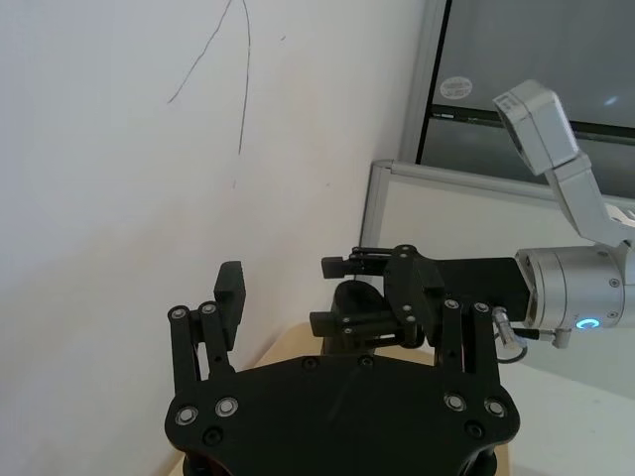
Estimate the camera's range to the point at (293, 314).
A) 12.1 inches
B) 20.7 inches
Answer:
B) 20.7 inches
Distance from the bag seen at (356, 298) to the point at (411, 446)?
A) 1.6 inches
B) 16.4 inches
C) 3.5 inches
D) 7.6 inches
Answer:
D) 7.6 inches
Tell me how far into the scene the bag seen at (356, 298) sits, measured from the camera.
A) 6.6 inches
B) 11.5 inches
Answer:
B) 11.5 inches
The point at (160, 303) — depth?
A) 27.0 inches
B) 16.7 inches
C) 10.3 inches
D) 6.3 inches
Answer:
C) 10.3 inches
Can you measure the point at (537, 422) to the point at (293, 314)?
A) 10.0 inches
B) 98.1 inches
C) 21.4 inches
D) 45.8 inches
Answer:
C) 21.4 inches
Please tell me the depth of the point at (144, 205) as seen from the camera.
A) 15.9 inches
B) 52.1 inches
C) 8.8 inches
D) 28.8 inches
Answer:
C) 8.8 inches
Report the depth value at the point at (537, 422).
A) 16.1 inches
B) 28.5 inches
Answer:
B) 28.5 inches
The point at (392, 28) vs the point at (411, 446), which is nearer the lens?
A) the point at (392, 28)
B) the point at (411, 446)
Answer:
B) the point at (411, 446)
